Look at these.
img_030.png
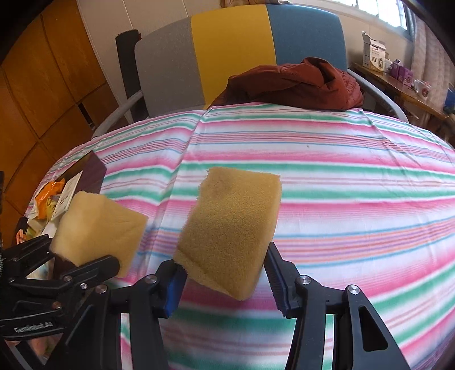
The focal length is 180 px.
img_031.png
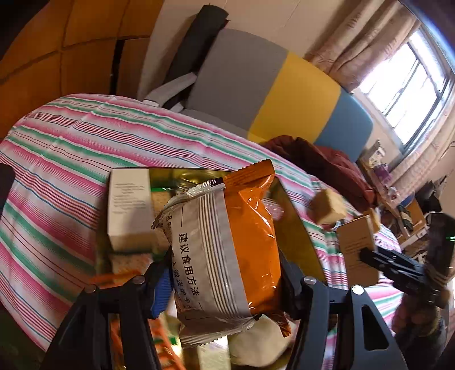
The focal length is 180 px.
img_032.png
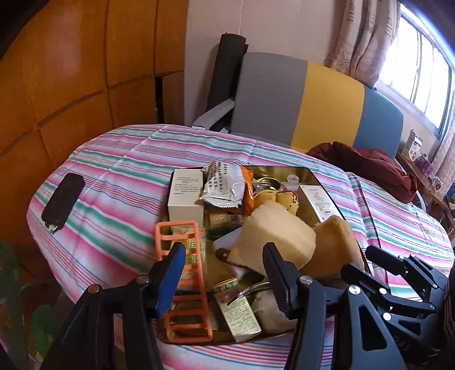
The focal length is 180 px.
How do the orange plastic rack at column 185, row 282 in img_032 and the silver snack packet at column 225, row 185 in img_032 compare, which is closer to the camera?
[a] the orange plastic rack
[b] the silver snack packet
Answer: [a] the orange plastic rack
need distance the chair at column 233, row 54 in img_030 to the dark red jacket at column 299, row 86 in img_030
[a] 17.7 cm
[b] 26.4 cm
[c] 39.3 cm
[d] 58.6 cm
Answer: [d] 58.6 cm
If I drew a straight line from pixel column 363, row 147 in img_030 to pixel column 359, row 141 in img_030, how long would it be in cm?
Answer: 1.8 cm.
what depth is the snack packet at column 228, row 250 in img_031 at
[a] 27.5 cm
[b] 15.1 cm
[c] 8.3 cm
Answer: [c] 8.3 cm
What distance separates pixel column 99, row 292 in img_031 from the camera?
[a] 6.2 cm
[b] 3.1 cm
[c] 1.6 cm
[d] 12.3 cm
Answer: [a] 6.2 cm
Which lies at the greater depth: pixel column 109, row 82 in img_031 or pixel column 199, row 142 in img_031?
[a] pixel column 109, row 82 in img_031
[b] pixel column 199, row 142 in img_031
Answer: [a] pixel column 109, row 82 in img_031
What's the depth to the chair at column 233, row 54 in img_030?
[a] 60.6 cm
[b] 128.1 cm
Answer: [a] 60.6 cm
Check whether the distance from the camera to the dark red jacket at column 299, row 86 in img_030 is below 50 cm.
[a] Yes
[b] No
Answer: [a] Yes
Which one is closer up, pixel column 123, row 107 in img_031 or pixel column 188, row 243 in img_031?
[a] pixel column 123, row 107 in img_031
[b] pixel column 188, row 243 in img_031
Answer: [b] pixel column 188, row 243 in img_031
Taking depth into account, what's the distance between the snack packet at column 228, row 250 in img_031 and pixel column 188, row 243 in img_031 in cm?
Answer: 2.1 cm.
